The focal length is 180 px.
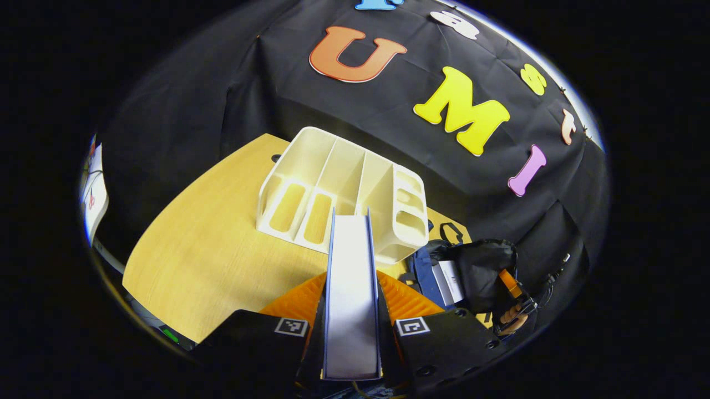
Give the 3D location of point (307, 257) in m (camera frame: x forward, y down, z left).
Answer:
(0.341, 0.133, 0.098)

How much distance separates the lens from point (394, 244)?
1.107 feet

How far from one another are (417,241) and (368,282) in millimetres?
246

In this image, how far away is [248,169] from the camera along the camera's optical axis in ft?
1.348

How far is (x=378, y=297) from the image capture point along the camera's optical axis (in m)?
0.101

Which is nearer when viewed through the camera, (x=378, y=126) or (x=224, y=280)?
(x=224, y=280)

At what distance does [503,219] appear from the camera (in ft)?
2.010

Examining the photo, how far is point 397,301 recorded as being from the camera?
93 mm

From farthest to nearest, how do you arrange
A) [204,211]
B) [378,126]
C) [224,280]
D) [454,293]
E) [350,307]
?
[378,126] → [454,293] → [204,211] → [224,280] → [350,307]

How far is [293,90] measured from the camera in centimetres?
46.4

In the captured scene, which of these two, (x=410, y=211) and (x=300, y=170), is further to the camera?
(x=300, y=170)

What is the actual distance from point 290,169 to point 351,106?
12.72 inches

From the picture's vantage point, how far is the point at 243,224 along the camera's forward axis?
31.2 centimetres

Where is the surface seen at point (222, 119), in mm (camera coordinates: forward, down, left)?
(494, -388, 543)

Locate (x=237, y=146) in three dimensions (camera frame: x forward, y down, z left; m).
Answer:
(0.630, -0.284, 0.525)

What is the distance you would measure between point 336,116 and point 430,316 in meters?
0.622

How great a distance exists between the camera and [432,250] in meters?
0.475

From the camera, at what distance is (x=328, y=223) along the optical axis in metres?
0.429

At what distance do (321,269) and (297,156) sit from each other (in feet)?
0.987

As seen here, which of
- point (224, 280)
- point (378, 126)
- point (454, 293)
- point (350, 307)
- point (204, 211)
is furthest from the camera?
point (378, 126)

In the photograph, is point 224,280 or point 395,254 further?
point 395,254

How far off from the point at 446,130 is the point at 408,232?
47.7 cm

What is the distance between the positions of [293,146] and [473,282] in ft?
2.003
